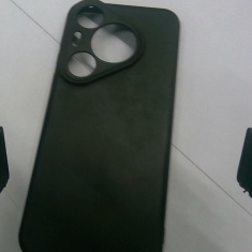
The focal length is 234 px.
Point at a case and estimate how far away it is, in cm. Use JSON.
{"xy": [109, 144], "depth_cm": 13.7}
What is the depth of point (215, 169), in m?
0.136
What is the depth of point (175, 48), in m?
0.152
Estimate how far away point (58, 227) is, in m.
0.128
